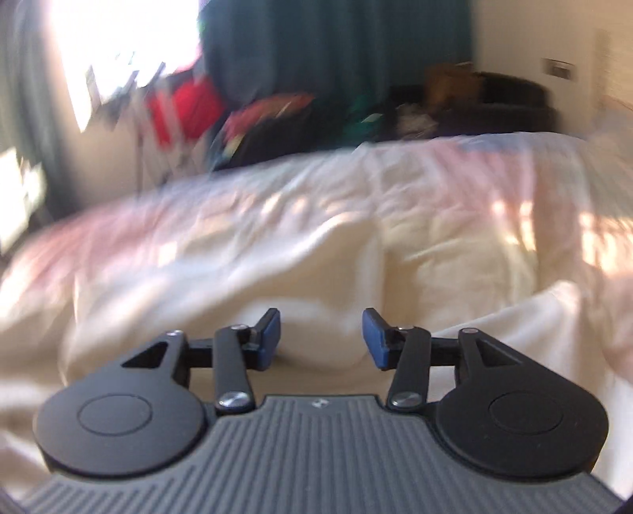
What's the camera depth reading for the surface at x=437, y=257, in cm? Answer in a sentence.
From the viewpoint of this photo, the surface at x=437, y=257 is 31.9 cm away.
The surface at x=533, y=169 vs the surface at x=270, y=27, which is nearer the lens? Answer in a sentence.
The surface at x=533, y=169 and the surface at x=270, y=27 differ in depth, and the closer of them is the surface at x=533, y=169.
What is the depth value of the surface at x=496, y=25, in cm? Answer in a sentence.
Looking through the camera, the surface at x=496, y=25 is about 106.3 cm away.
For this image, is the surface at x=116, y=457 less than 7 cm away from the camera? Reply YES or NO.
YES
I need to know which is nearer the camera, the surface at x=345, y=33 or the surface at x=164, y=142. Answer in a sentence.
Measured from the camera, the closer of the surface at x=345, y=33 and the surface at x=164, y=142 is the surface at x=164, y=142.
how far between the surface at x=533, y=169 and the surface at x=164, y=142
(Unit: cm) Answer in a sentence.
A straight line from the surface at x=533, y=169 to the surface at x=164, y=142 would be 126.9 cm long.
